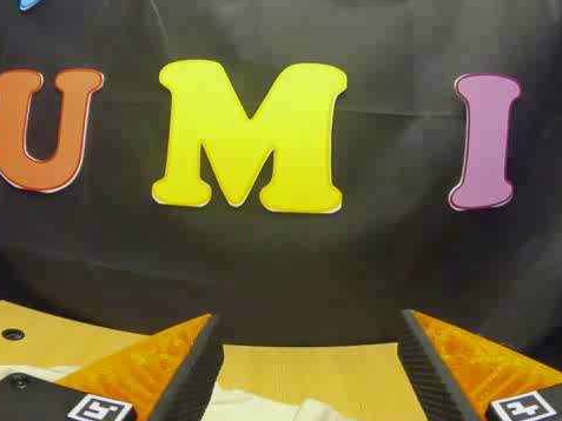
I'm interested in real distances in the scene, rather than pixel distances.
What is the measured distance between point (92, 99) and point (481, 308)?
999 millimetres

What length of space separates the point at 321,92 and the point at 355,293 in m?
0.464

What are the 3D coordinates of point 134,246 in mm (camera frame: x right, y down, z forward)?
(-300, 93, 737)

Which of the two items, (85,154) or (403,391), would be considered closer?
(403,391)

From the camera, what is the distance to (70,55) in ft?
2.180

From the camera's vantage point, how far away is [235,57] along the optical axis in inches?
26.52

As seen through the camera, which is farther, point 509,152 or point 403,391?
point 509,152

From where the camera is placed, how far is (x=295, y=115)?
69.0 cm

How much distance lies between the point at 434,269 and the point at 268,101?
0.519 m

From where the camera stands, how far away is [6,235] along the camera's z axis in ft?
2.370

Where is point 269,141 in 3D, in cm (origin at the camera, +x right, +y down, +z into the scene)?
(-2.3, -14.6, 69.9)

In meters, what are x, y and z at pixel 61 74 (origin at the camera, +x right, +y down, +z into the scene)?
(-0.484, -0.306, 0.665)

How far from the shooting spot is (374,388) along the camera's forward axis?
1.861 feet

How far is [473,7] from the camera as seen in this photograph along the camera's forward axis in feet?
2.129

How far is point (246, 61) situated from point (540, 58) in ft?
2.230

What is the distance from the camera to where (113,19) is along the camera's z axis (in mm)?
658

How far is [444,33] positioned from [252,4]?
41.9cm

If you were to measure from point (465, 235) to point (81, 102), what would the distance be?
868 millimetres

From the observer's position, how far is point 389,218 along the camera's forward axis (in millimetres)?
716

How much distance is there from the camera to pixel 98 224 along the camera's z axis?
726mm
